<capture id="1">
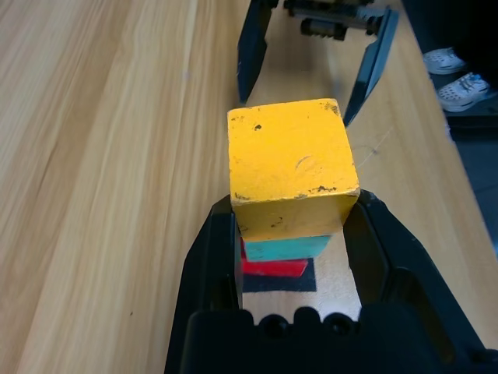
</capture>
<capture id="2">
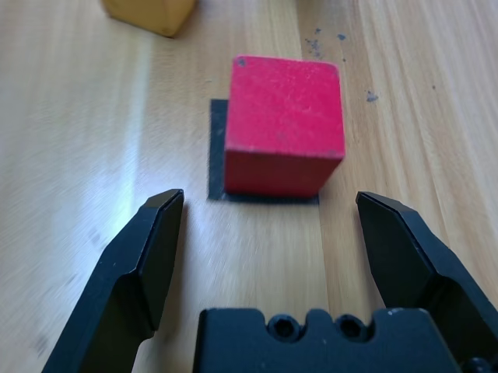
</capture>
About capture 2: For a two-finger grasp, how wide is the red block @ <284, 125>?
0.041 meters
